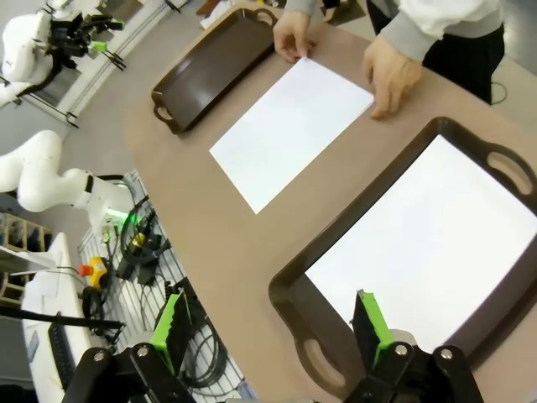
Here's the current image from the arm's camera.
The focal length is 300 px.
Which one's further back, the paper sheet @ <306, 109> or the dark tray @ <239, 44>? Answer: The dark tray.
Could you tell me how long the paper sheet @ <306, 109> is in the real world, in inches? Answer: It's 11.8 inches long.
The dark tray @ <239, 44> is how far from the paper sheet @ <306, 109>, in inches? Answer: Best guess: 13.7 inches.
